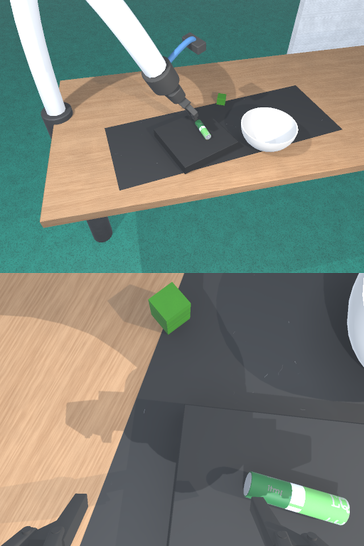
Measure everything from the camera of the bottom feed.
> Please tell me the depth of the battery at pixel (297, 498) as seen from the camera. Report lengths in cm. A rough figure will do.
18
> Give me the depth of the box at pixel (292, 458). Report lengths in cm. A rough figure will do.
21
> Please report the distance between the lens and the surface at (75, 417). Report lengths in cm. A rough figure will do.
24
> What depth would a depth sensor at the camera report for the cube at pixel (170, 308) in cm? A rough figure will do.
23
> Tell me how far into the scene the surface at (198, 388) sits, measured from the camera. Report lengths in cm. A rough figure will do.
24
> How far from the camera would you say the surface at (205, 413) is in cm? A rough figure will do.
21
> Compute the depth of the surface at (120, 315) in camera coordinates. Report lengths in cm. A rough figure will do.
25
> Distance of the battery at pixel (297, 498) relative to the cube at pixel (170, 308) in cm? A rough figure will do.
17
